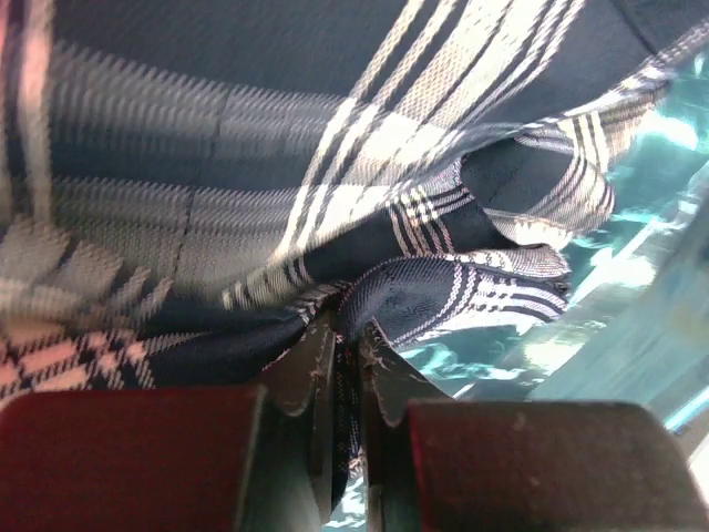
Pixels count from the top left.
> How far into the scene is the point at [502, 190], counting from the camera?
6.7 in
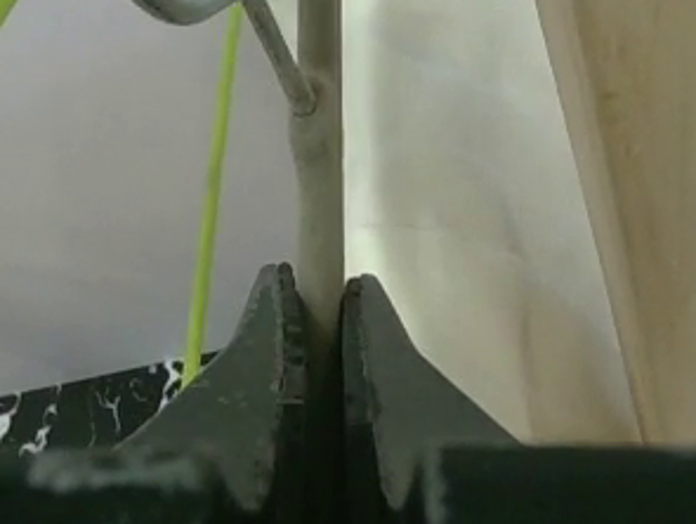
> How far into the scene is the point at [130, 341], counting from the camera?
27.6 in
